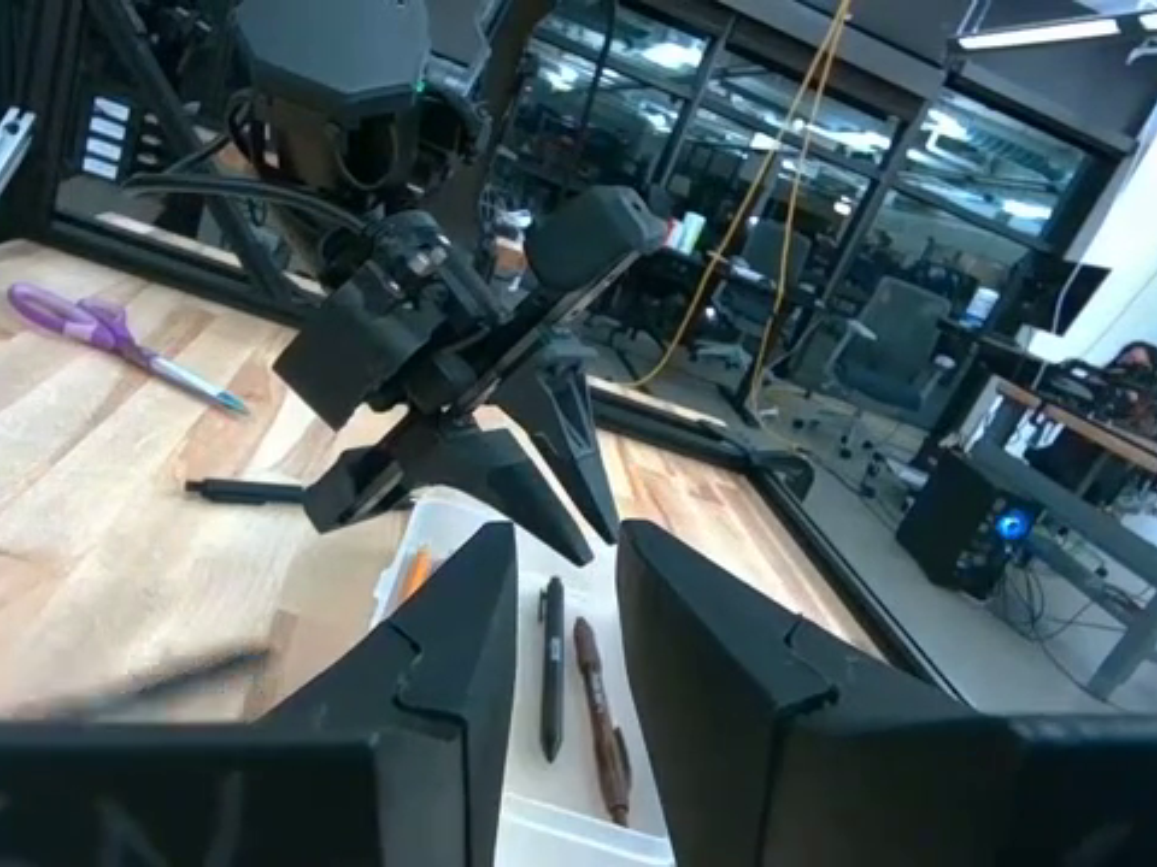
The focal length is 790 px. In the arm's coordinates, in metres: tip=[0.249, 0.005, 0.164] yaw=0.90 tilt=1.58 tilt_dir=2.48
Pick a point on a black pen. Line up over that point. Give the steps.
Black pen: pixel (553, 617)
Going straight down, the gripper lands: below the image
Error right in the image ≈ 0.070 m
Error up in the image ≈ 0.277 m
Image right, in the arm's axes = (cos(yaw), sin(yaw)) = (cos(0.90), sin(0.90)) = (0.622, 0.783)
Image up, in the arm's axes = (-sin(yaw), cos(yaw)) = (-0.783, 0.622)
Move = error right × image right + error up × image up = 0.070 × (0.622, 0.783) + 0.277 × (-0.783, 0.622) = (-0.173, 0.227) m
Goal = tip + move = (0.249, 0.005) + (-0.173, 0.227) = (0.076, 0.232) m
Length of the move = √((-0.173)² + 0.227²) = 0.285 m
Lined up before the move (within 0.02 m)? 0.285 ≥ 0.02, so no
